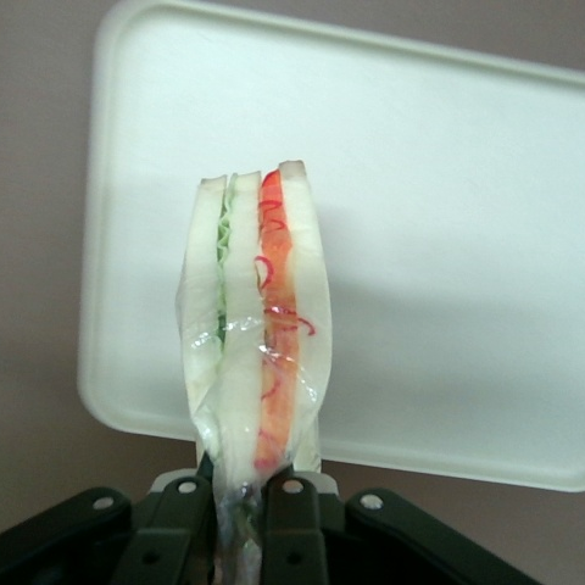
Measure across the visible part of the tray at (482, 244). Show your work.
Actual span ≈ 27.2 cm
Edges: (348, 461), (406, 41)
Span in pixels = √((406 − 348)² + (461 − 41)²) = 424 px
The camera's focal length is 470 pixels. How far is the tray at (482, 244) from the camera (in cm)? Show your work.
Distance from the camera = focal length × actual span / span in pixels = 470 × 27.2 / 424 = 30.2 cm
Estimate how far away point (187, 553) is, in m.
0.09
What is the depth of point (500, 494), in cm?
34.5
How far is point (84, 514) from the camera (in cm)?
10.4
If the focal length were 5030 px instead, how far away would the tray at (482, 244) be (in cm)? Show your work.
Distance from the camera = focal length × actual span / span in pixels = 5030 × 27.2 / 424 = 322.7 cm
